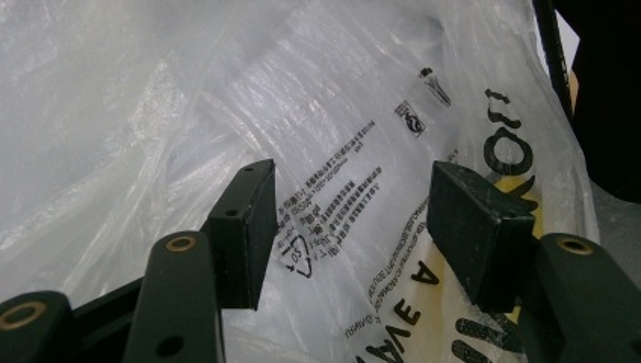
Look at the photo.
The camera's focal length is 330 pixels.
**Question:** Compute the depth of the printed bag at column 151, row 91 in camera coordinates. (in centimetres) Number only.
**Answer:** 13.0

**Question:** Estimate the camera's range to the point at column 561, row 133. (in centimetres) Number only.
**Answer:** 16.3

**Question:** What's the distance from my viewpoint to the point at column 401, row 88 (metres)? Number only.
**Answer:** 0.201

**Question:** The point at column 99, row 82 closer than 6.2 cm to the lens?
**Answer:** nope

